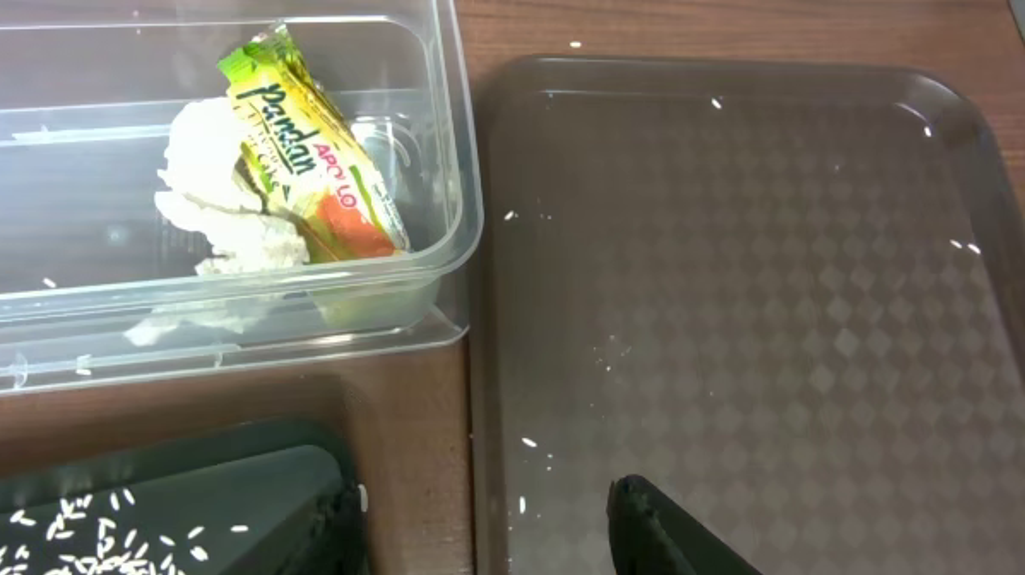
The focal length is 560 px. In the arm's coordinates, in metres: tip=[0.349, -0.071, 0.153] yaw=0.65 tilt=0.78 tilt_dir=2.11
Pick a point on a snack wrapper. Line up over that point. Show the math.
Snack wrapper: pixel (319, 182)
Spot straight below the gripper: (440, 497)
Gap right in the picture ≈ -0.062 m
Gap up in the picture ≈ 0.140 m
Picture right, in the arm's axes = (cos(yaw), sin(yaw)) = (cos(0.65), sin(0.65)) = (0.796, 0.605)
Picture up, in the arm's axes = (-sin(yaw), cos(yaw)) = (-0.605, 0.796)
Move = gap right × picture right + gap up × picture up = -0.062 × (0.796, 0.605) + 0.140 × (-0.605, 0.796) = (-0.134, 0.074) m
Goal = tip + move = (0.349, -0.071) + (-0.134, 0.074) = (0.215, 0.003) m
Distance to move = √((-0.134)² + 0.074²) = 0.153 m
Lined up before moving (within 0.02 m)? 0.153 ≥ 0.02, so no
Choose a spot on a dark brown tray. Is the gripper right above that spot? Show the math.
Dark brown tray: pixel (753, 262)
Spot straight below the gripper: (440, 497)
Gap right in the picture ≈ 0.161 m
Gap up in the picture ≈ 0.118 m
Picture right, in the arm's axes = (cos(yaw), sin(yaw)) = (cos(0.65), sin(0.65)) = (0.796, 0.605)
Picture up, in the arm's axes = (-sin(yaw), cos(yaw)) = (-0.605, 0.796)
Move = gap right × picture right + gap up × picture up = 0.161 × (0.796, 0.605) + 0.118 × (-0.605, 0.796) = (0.057, 0.191) m
Goal = tip + move = (0.349, -0.071) + (0.057, 0.191) = (0.406, 0.120) m
Distance to move = √(0.057² + 0.191²) = 0.199 m
Lined up (within 0.02 m)? 0.199 ≥ 0.02, so no
